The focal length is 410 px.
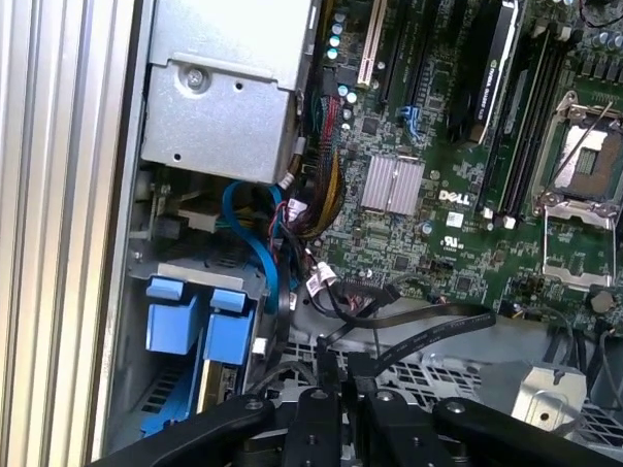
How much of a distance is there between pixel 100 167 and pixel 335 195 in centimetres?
21.7

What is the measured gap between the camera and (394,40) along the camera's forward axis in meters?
0.31

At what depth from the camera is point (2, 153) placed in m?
0.34

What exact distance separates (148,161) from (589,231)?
351 millimetres

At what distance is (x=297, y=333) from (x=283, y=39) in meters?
0.26

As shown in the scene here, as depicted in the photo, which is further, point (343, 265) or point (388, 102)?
point (343, 265)

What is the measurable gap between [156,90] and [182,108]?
14 mm

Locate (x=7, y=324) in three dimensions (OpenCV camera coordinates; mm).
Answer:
(-278, 83, 364)

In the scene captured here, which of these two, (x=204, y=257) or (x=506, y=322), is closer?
(x=204, y=257)

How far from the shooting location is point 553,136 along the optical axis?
0.33m

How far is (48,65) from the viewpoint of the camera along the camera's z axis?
33.2cm

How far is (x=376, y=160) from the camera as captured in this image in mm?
323

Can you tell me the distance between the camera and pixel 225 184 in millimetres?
279

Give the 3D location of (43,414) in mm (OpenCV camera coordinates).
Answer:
(-257, 174, 381)

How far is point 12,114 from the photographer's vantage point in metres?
0.34

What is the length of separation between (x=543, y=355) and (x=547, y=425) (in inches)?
4.39

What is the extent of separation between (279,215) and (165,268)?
0.253ft

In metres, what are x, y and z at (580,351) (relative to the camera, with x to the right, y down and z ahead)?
(0.248, 0.109, 0.373)

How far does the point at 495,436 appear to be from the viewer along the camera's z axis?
0.10m

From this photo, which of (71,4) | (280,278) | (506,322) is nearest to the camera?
(280,278)

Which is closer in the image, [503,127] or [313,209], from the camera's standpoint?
[313,209]

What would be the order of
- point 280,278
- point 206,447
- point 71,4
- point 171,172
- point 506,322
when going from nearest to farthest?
point 206,447
point 171,172
point 280,278
point 71,4
point 506,322

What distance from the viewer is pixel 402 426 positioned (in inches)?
3.88
